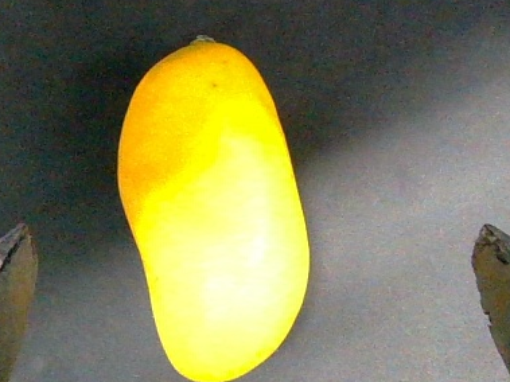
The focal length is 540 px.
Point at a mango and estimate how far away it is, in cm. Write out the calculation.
Position in the image: (206, 172)
Edge pixels: (171, 54), (256, 365)
Size in pixels = √((256 − 171)² + (365 − 54)²) = 322 px
Physical size ≈ 11.0 cm
Distance = focal length × physical size ÷ size in pixels = 540 × 11.0 ÷ 322 = 18.4 cm
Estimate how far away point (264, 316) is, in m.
0.170
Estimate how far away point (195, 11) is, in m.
0.228
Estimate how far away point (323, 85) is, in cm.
21.5
